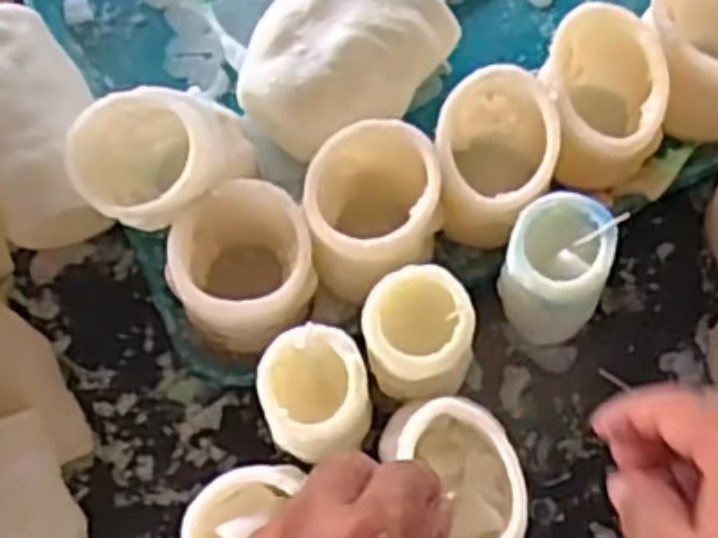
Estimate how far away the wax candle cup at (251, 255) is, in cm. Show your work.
Opposite edges: (240, 177), (240, 354)
Actual size ≈ 8.8 cm
Size in pixels = 354 - 177 = 177 px
Focal length ≈ 1030 px
Distance = focal length × actual size / size in pixels = 1030 × 8.8 / 177 = 51.2 cm
